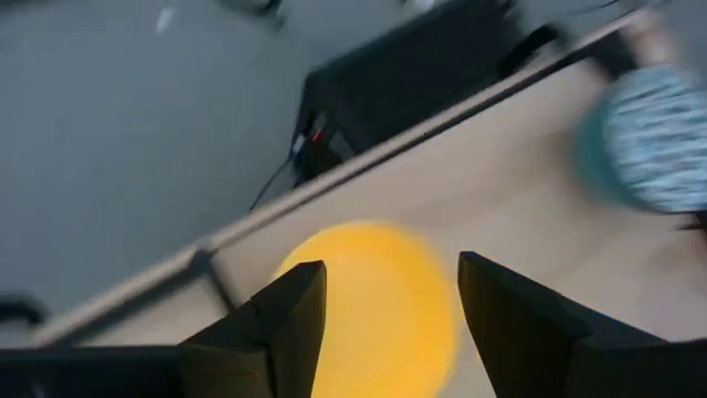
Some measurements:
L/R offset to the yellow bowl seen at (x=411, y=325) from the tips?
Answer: 27 millimeters right
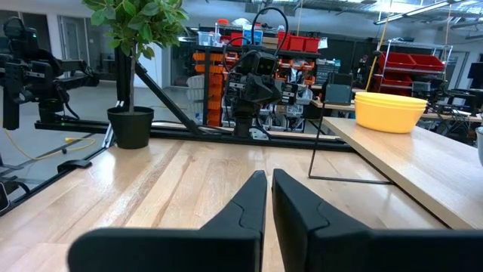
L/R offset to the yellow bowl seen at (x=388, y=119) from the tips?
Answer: 246 millimeters right
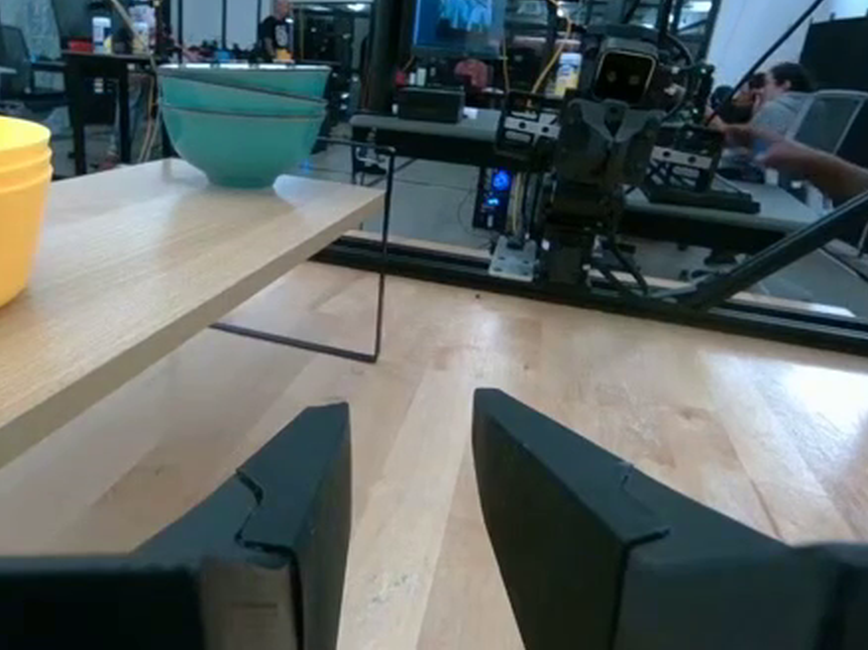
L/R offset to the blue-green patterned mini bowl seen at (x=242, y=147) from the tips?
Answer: 82 millimeters left
